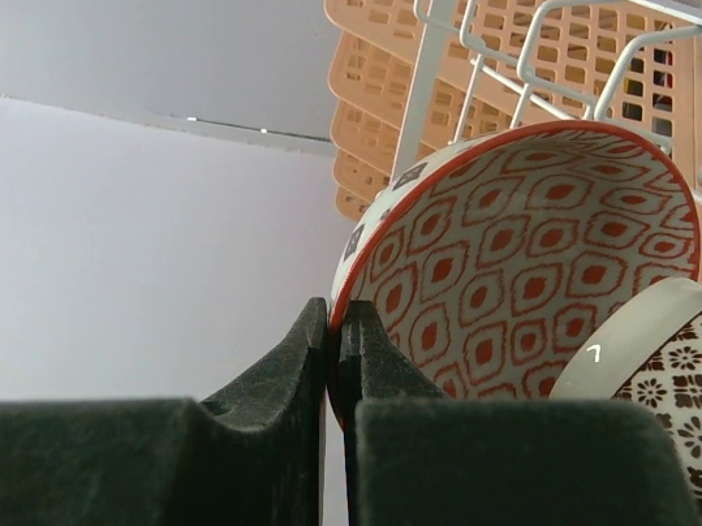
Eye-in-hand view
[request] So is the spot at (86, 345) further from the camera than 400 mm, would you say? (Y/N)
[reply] Y
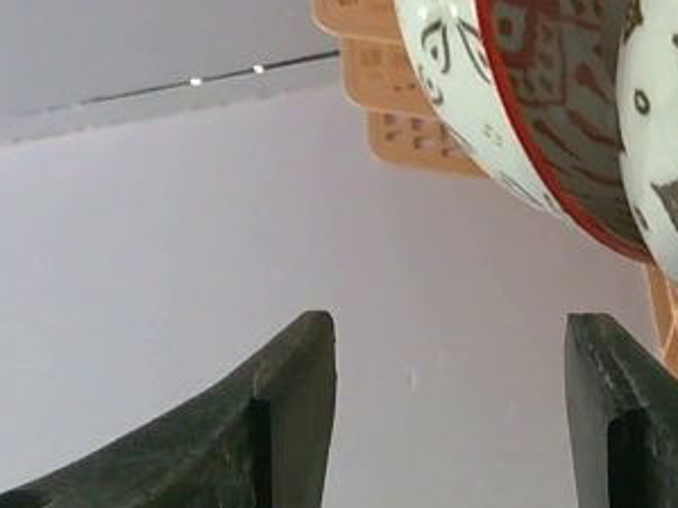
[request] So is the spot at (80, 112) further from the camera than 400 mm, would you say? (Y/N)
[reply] Y
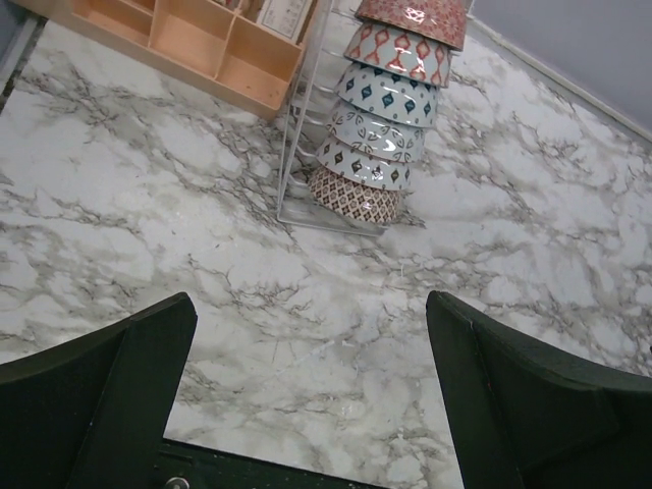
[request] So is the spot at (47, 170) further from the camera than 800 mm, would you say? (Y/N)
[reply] N
